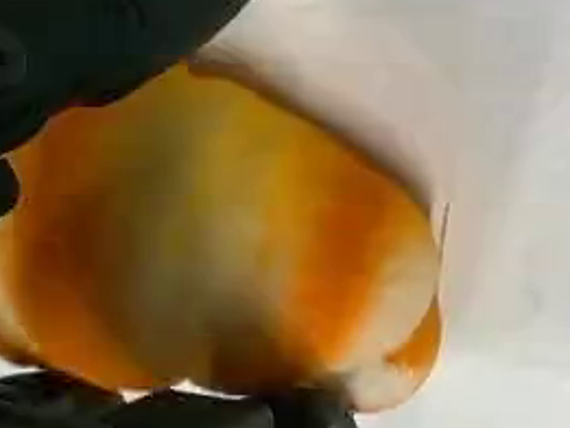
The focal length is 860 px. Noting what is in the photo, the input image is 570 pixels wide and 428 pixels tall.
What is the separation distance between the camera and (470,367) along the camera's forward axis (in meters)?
0.215

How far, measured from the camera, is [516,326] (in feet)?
0.648

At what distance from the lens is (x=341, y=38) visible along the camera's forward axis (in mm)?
147

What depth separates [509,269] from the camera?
7.20 inches

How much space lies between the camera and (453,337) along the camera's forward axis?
0.207 metres
